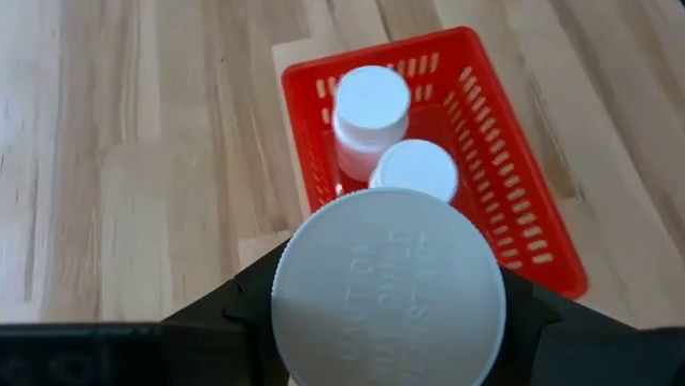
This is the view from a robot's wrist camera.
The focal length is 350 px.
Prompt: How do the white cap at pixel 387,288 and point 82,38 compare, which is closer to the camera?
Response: the white cap at pixel 387,288

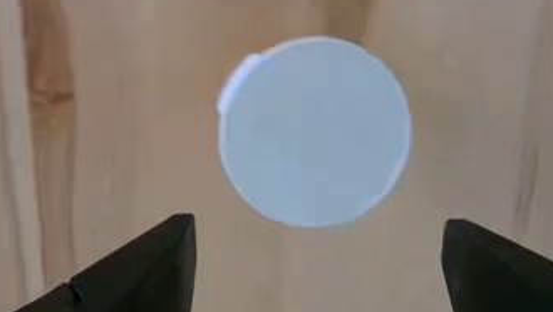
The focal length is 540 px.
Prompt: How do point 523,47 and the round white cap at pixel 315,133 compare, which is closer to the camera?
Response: the round white cap at pixel 315,133

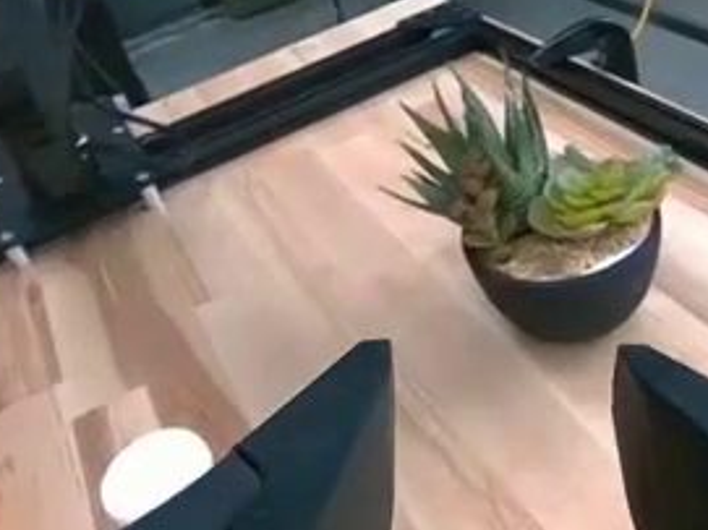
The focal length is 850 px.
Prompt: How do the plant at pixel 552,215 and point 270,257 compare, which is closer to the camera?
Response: the plant at pixel 552,215

